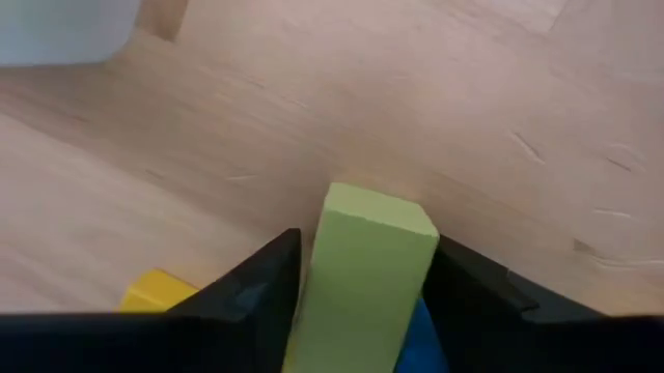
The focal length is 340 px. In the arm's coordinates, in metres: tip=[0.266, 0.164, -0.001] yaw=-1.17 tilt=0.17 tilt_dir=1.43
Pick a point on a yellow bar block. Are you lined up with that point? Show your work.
Yellow bar block: pixel (160, 290)
Spot straight below the gripper: (363, 244)
Gap right in the image ≈ -0.066 m
Gap up in the image ≈ -0.017 m
Image right, in the arm's axes = (cos(yaw), sin(yaw)) = (cos(-1.17), sin(-1.17)) = (0.390, -0.921)
Image up, in the arm's axes = (-sin(yaw), cos(yaw)) = (0.921, 0.390)
Move = gap right × image right + gap up × image up = -0.066 × (0.390, -0.921) + (-0.017) × (0.921, 0.390) = (-0.041, 0.054) m
Goal = tip + move = (0.266, 0.164) + (-0.041, 0.054) = (0.225, 0.218) m
Distance to move = √((-0.041)² + 0.054²) = 0.068 m
Lined up (within 0.02 m)? 0.068 ≥ 0.02, so no
